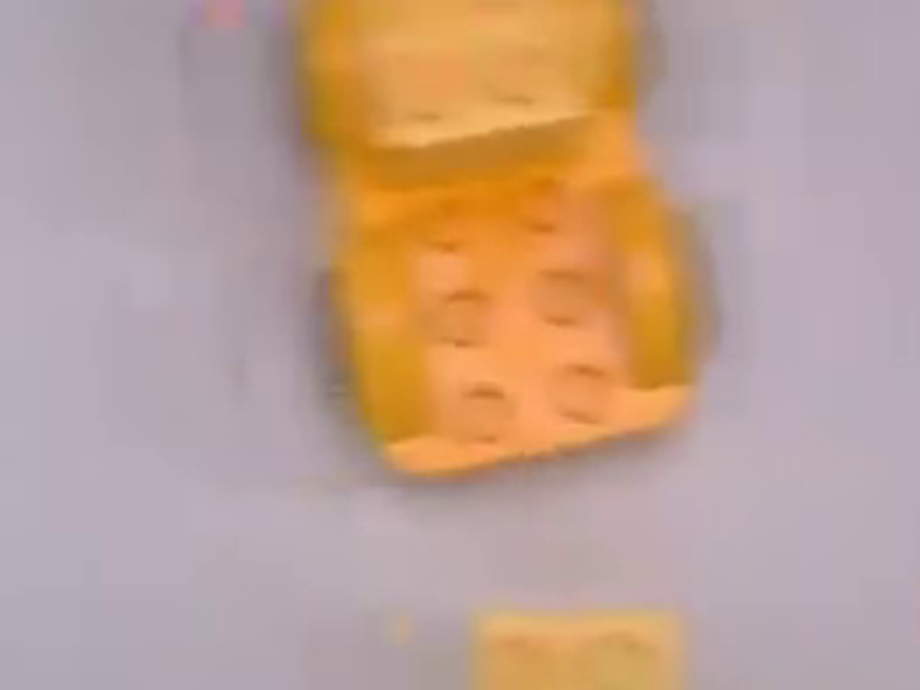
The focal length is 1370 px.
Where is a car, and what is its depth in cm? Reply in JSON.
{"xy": [515, 260], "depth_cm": 22.3}
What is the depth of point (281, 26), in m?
0.258
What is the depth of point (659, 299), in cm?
21.6
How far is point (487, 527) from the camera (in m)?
0.231
